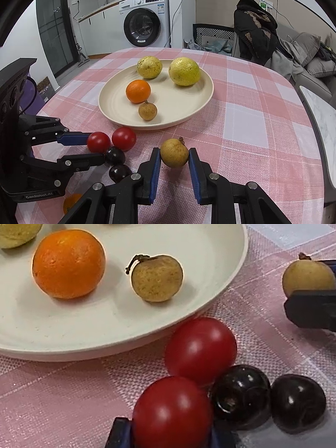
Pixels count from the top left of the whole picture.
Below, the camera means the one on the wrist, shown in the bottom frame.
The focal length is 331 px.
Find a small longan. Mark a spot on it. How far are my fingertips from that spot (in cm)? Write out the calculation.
Where the fingertips would meet: at (169, 428), depth: about 13.1 cm
Small longan: at (157, 277), depth: about 17.8 cm
Ahead = object depth - fingertip depth = 17.8 - 13.1 = 4.7 cm
Right of the fingertips: about -0.7 cm
Down from the fingertips: about -7.1 cm
Straight-line distance = sqrt(ahead^2 + right^2 + down^2) = sqrt(4.7^2 + (-0.7)^2 + (-7.1)^2) = 8.5 cm
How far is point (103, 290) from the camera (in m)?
0.202
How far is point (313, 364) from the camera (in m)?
0.171
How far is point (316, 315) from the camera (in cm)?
15.2
